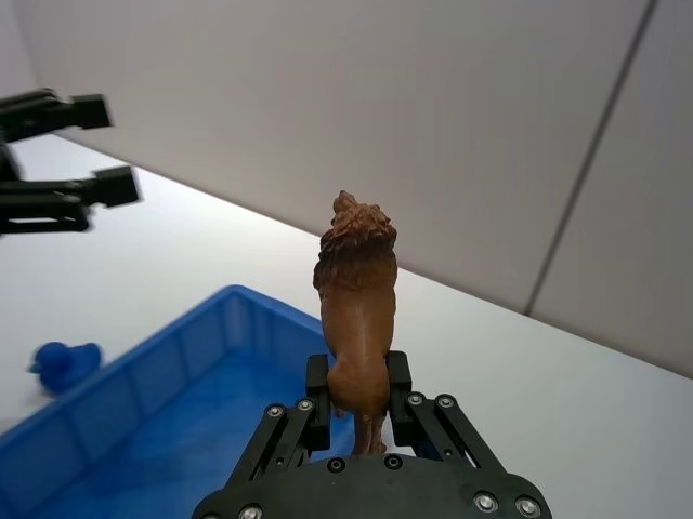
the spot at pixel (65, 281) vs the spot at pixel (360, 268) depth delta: 33 cm
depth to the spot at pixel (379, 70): 48 cm
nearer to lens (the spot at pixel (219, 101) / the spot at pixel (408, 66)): the spot at pixel (408, 66)
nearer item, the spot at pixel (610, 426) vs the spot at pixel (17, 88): the spot at pixel (610, 426)
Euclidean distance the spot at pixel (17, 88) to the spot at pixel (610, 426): 104 cm
